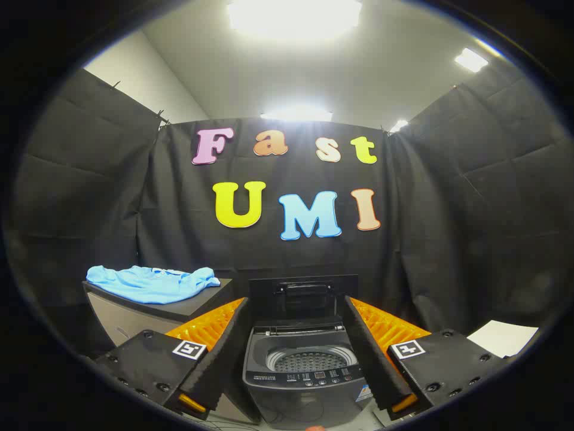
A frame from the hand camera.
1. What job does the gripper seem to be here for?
It looks like a laundry task, probably moving the blue cloth into or out of the washing machine, though the photo alone doesn't confirm which.
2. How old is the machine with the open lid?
The photo doesn't show how old it is, so I can't tell.
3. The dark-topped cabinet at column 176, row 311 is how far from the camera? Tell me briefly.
Looks like 28.8 cm.
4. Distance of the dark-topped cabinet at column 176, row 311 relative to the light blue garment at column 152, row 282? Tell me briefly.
Looks like 17.5 cm.
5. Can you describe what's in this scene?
A two-fingered gripper with orange pads faces an open top-loading washing machine, with a light blue piece of fabric lying on a dark-topped cabinet to the left. Black curtains surround the area, and colorful letters spelling "Fast UMI" hang on the back one. Bright lights shine from the ceiling above.
